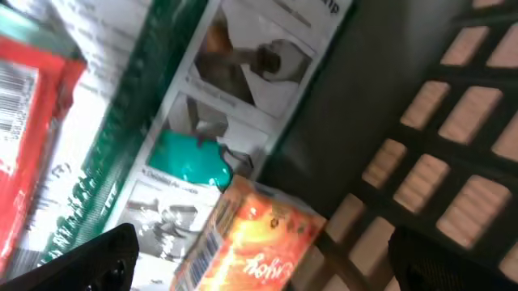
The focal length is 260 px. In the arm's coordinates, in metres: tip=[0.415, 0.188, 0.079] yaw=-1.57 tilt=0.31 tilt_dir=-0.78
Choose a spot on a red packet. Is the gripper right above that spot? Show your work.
Red packet: pixel (32, 138)
Going straight down, the gripper lands at: (247, 207)
Offset right in the image ≈ -0.086 m
Offset up in the image ≈ 0.032 m
Image right, in the arm's axes = (cos(yaw), sin(yaw)) = (cos(-1.57), sin(-1.57)) = (0.001, -1.000)
Image up, in the arm's axes = (-sin(yaw), cos(yaw)) = (1.000, 0.001)
Move = offset right × image right + offset up × image up = -0.086 × (0.001, -1.000) + 0.032 × (1.000, 0.001) = (0.032, 0.086) m
New position = tip + move = (0.415, 0.188) + (0.032, 0.086) = (0.447, 0.274) m
Length of the move = √(0.032² + 0.086²) = 0.092 m
Lined up (within 0.02 m)? 0.092 ≥ 0.02, so no
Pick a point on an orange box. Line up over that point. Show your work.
Orange box: pixel (258, 241)
Going straight down, the gripper lands at: (247, 207)
Offset right in the image ≈ 0.005 m
Offset up in the image ≈ -0.019 m
Image right, in the arm's axes = (cos(yaw), sin(yaw)) = (cos(-1.57), sin(-1.57)) = (0.001, -1.000)
Image up, in the arm's axes = (-sin(yaw), cos(yaw)) = (1.000, 0.001)
Move = offset right × image right + offset up × image up = 0.005 × (0.001, -1.000) + (-0.019) × (1.000, 0.001) = (-0.019, -0.005) m
New position = tip + move = (0.415, 0.188) + (-0.019, -0.005) = (0.396, 0.183) m
Length of the move = √((-0.019)² + (-0.005)²) = 0.01965 m
Lined up before the move (within 0.02 m)? 0.01965 < 0.02, so yes
